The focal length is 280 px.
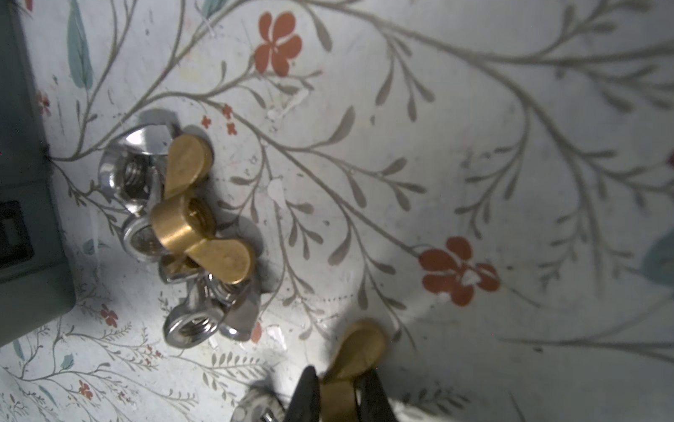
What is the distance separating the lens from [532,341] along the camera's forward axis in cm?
7.1

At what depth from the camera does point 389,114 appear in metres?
0.072

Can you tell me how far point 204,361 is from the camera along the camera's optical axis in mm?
130

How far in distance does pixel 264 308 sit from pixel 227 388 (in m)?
0.052

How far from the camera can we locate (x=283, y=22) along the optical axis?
0.255 ft

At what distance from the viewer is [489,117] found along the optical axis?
64 millimetres

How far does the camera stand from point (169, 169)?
9.7 centimetres

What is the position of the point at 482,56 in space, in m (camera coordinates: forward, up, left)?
(0.062, 0.031, -0.031)

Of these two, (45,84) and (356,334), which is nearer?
(356,334)

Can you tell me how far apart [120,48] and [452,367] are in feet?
0.490

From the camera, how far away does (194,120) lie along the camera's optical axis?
98 millimetres

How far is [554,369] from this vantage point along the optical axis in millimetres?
70

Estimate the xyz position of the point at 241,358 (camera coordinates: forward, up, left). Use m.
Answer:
(0.119, -0.059, 0.041)

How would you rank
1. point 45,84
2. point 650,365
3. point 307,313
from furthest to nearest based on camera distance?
point 45,84
point 307,313
point 650,365

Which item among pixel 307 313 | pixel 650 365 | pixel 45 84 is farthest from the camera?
pixel 45 84

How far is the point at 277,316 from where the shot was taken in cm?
10.5

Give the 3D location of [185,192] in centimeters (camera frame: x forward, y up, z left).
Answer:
(9.4, 0.6, 5.0)

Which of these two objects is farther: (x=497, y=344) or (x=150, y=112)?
(x=150, y=112)

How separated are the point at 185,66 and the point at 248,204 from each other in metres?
0.046

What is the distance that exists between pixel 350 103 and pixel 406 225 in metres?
0.034

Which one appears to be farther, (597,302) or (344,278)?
(344,278)

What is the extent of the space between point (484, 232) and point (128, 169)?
0.373 feet

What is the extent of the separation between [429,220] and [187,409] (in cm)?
15.8
